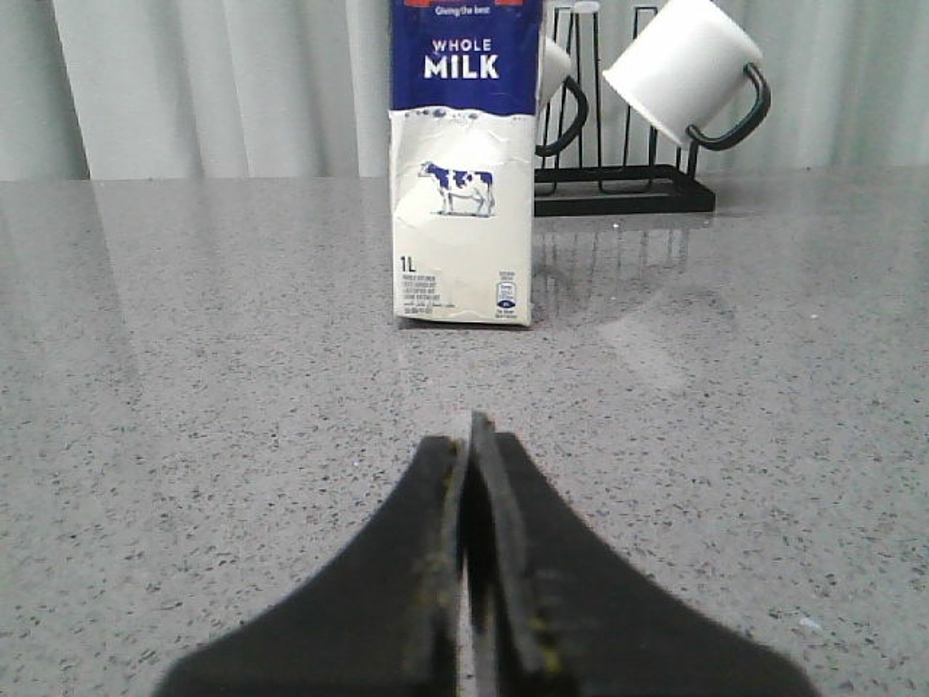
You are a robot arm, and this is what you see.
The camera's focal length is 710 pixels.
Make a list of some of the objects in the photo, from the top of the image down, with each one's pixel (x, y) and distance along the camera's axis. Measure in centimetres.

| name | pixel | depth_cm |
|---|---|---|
| white mug | [690, 58] | 52.1 |
| white mug | [556, 66] | 53.0 |
| milk carton | [465, 80] | 33.7 |
| black metal mug rack | [581, 179] | 71.1 |

